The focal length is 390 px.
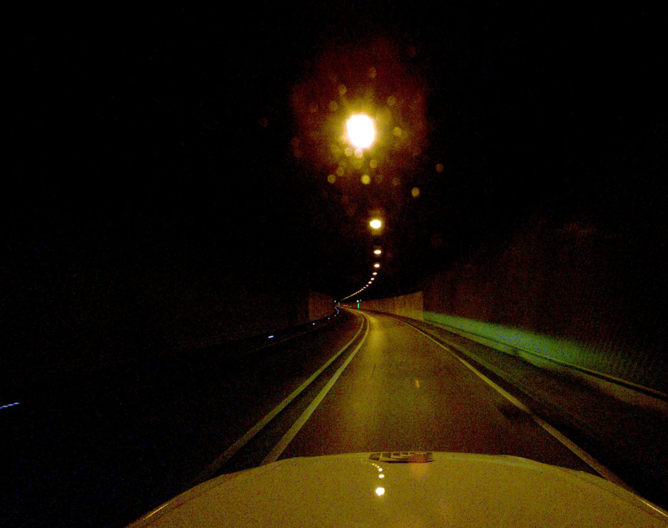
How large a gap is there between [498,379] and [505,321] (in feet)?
11.5

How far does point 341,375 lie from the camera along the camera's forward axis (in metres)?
8.43

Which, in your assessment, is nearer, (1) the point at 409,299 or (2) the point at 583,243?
(2) the point at 583,243

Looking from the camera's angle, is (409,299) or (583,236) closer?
(583,236)

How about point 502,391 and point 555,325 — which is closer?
point 502,391

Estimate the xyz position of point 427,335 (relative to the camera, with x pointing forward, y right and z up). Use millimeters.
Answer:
(18578, 4557, -3448)

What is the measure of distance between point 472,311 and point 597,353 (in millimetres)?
9517

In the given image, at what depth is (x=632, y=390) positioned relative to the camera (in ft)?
15.3

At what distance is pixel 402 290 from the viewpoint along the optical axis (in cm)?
4903

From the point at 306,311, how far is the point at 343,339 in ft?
44.6

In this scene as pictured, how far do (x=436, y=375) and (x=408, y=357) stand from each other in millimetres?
2894

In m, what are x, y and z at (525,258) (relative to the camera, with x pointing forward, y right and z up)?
(9.00, 4.64, 0.16)

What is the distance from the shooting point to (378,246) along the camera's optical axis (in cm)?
2151

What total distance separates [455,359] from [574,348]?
4082 mm

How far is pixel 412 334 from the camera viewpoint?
1918 cm

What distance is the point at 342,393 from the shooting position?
6646mm

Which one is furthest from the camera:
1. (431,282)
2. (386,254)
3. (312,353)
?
(431,282)

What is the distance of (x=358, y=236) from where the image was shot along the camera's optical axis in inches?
755

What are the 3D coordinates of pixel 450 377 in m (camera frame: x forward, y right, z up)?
(7.63, 2.38, -2.29)

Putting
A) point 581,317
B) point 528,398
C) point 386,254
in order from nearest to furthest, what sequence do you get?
point 528,398
point 581,317
point 386,254

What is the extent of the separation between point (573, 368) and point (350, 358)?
20.2 ft

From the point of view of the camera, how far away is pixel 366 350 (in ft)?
42.6

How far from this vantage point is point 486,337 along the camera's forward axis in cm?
1283
